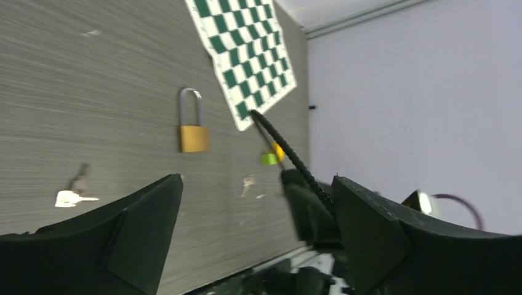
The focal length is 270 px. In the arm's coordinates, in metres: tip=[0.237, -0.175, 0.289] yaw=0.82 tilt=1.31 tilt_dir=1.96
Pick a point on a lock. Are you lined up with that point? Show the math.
Lock: at (192, 133)
Spot straight below the gripper: (50, 190)
Offset right in the picture ≈ 0.186 m
Offset up in the picture ≈ 0.103 m
Picture right, in the arm's axes = (cos(yaw), sin(yaw)) = (cos(0.82), sin(0.82)) = (0.682, 0.731)
Picture up, in the arm's axes = (-sin(yaw), cos(yaw)) = (-0.731, 0.682)
Move = offset right × picture right + offset up × picture up = 0.186 × (0.682, 0.731) + 0.103 × (-0.731, 0.682) = (0.052, 0.206) m
New position = tip + move = (0.237, -0.175) + (0.052, 0.206) = (0.289, 0.031) m
Length of the move = √(0.052² + 0.206²) = 0.212 m
Lined up (within 0.02 m)? 0.212 ≥ 0.02, so no
